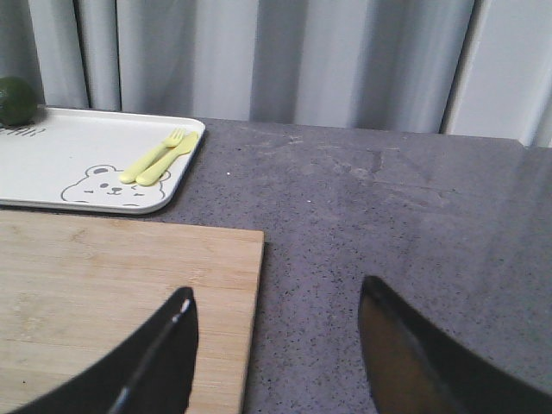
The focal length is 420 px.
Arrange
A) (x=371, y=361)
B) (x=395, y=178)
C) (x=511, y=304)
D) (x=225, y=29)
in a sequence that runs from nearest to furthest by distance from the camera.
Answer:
(x=371, y=361), (x=511, y=304), (x=395, y=178), (x=225, y=29)

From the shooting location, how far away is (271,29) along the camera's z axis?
671 millimetres

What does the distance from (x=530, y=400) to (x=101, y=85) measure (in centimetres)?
76.4

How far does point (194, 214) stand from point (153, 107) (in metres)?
0.36

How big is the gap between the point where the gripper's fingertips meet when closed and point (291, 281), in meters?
0.27

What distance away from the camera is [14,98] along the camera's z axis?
0.61 metres

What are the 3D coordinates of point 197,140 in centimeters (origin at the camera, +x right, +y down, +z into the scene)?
(-11.0, -8.2, 61.4)

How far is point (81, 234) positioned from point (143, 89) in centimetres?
39.5

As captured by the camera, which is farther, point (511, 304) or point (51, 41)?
point (51, 41)

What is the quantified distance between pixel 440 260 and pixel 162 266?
0.879 ft

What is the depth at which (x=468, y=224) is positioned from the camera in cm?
48.4

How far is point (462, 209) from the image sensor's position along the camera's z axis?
0.51 m

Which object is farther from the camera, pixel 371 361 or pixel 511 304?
pixel 511 304

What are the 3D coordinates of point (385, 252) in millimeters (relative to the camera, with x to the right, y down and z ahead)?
(114, 56, 433)

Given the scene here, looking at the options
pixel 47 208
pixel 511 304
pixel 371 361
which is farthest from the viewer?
pixel 47 208

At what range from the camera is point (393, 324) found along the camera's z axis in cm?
8.7

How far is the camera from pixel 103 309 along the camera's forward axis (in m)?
0.33

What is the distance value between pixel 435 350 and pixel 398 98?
2.254ft

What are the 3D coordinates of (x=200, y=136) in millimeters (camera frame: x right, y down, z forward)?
(-107, -89, 623)

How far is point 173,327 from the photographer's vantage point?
8.9 cm

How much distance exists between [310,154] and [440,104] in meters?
0.25

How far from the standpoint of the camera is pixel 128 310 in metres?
0.33

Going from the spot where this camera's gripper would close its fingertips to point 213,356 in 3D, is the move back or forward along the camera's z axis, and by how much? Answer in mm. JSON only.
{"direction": "forward", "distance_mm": 178}

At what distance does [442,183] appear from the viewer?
1.852ft

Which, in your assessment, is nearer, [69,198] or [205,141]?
[69,198]

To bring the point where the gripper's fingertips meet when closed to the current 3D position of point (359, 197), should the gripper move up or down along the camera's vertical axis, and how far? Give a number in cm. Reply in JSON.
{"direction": "up", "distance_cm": 3.1}

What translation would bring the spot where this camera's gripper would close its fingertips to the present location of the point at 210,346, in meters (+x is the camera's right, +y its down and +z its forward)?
(-0.048, 0.074, 0.186)
